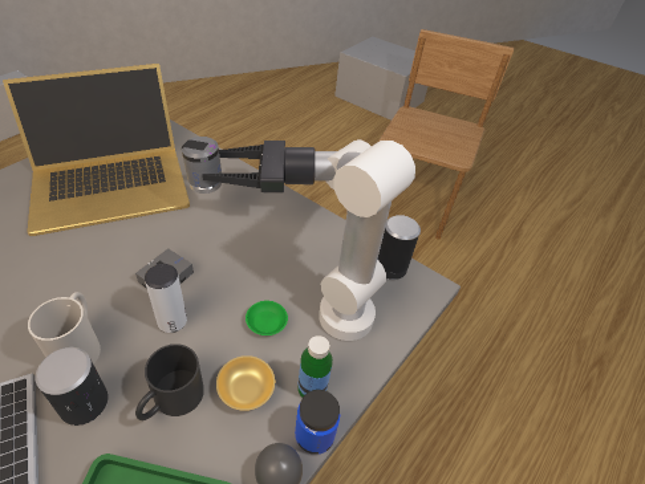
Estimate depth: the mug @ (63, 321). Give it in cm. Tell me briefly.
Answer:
Approximately 73.4 cm.
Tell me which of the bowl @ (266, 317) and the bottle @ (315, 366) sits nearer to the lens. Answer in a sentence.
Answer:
I'd say the bottle.
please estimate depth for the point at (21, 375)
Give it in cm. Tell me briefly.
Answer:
Roughly 71.0 cm from the viewpoint.
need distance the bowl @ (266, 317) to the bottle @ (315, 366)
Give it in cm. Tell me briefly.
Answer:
Somewhere around 19.8 cm.
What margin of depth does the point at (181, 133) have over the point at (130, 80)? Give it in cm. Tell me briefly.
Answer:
18.2 cm more distance.
